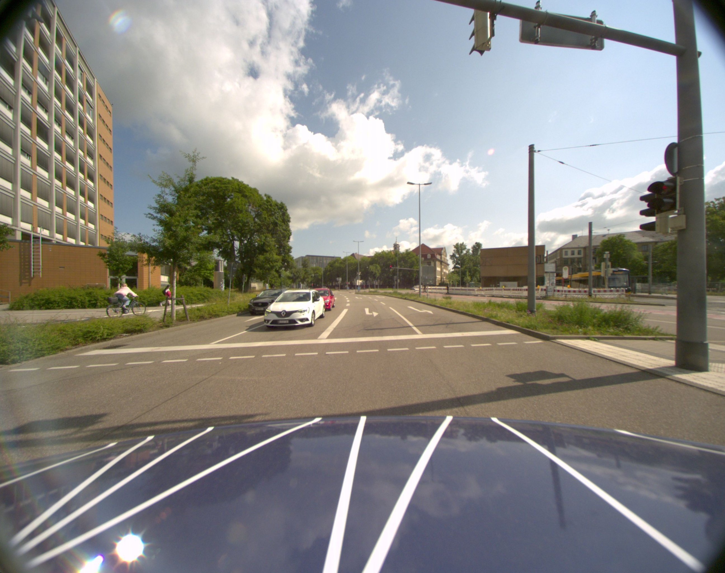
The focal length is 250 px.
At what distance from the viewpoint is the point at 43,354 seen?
5818mm

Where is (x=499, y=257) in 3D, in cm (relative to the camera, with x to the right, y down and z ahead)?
(2222, -517, 4157)

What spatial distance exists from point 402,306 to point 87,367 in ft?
52.7

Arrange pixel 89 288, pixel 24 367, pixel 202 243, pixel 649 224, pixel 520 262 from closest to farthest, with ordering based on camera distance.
pixel 649 224 < pixel 24 367 < pixel 202 243 < pixel 89 288 < pixel 520 262

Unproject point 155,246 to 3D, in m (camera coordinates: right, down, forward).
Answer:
(-9.14, -1.87, 11.14)

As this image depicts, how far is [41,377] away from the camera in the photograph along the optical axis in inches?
203

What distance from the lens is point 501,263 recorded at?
41.5m

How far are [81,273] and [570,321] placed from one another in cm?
3461

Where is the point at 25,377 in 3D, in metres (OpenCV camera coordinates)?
(-6.83, 1.78, 5.14)

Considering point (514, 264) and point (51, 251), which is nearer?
point (51, 251)

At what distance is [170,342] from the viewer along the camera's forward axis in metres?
8.36

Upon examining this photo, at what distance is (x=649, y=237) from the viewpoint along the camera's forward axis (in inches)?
180

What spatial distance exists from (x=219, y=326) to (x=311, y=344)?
259 inches

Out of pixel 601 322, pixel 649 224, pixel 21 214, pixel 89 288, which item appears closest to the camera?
pixel 649 224

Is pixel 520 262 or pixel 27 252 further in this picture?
pixel 520 262

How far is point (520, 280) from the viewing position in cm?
4378

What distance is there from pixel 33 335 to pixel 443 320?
41.5ft

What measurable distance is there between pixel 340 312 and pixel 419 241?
14.0m

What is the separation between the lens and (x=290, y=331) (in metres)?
9.38

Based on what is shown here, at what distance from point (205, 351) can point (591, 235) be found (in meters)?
30.6

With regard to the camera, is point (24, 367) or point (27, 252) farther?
point (27, 252)

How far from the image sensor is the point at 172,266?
35.7 ft

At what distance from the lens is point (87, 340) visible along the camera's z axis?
718 centimetres
